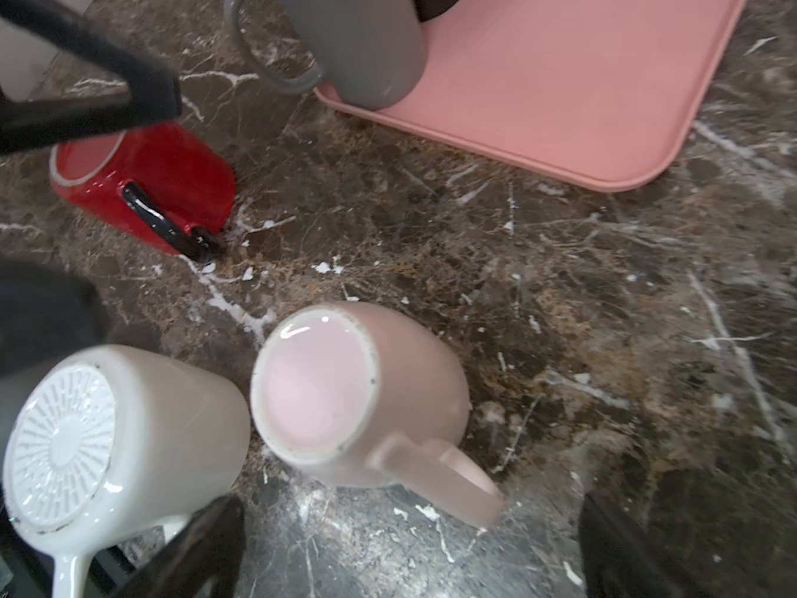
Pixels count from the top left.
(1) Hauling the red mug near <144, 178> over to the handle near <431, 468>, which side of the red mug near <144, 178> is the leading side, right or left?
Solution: right
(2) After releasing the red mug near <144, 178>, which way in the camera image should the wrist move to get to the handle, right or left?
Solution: right
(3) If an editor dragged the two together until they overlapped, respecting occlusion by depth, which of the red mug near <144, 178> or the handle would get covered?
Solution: the red mug
